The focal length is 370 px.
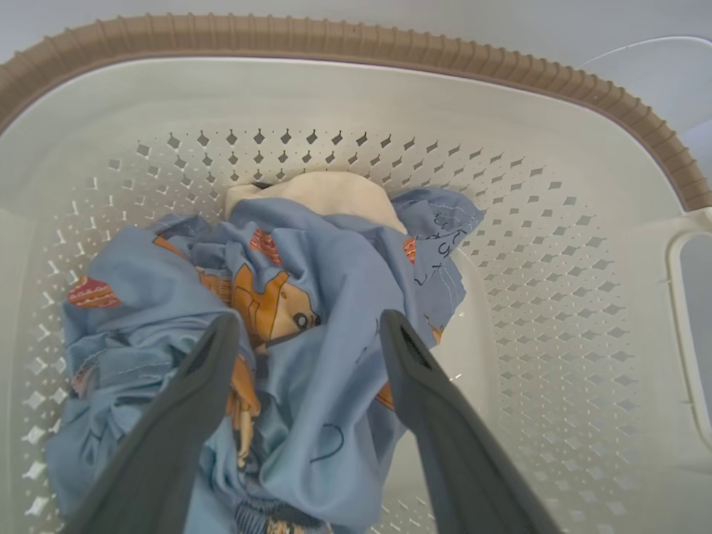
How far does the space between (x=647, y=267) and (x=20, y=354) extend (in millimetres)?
248

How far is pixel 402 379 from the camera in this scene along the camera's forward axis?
3.38 inches

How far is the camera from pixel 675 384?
0.554 ft

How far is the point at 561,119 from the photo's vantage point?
151mm

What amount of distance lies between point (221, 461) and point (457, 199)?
16.3 centimetres

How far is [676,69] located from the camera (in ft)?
0.675

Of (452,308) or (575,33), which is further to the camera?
(452,308)

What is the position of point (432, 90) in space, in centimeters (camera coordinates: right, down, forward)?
(2.8, -6.5, 13.9)

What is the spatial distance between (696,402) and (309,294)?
0.166m

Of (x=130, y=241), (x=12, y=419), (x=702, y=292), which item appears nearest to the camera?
(x=12, y=419)

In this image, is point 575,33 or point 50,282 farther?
point 575,33

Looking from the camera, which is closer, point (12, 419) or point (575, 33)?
point (12, 419)

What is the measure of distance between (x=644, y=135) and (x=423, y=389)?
5.63 inches

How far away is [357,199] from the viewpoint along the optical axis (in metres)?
0.176

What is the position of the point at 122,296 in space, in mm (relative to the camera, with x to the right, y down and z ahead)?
(-87, 11, 130)

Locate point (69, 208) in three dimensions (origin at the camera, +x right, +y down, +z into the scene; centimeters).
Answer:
(-9.9, -2.0, 11.8)

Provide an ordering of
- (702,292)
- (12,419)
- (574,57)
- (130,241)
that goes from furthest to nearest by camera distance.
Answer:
1. (702,292)
2. (574,57)
3. (130,241)
4. (12,419)

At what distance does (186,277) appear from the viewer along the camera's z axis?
0.462 ft

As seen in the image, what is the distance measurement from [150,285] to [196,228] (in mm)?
47

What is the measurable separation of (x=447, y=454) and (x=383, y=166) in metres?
0.131

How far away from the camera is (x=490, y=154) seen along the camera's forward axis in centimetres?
17.3

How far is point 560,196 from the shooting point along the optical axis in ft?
0.615

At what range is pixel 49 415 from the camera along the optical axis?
118 millimetres
